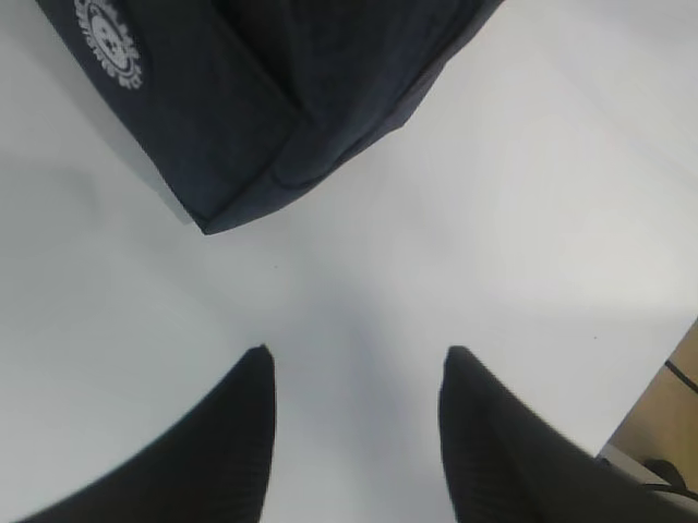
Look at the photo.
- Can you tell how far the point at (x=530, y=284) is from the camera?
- Around 263 mm.
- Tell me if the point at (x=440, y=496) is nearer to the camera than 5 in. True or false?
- False.
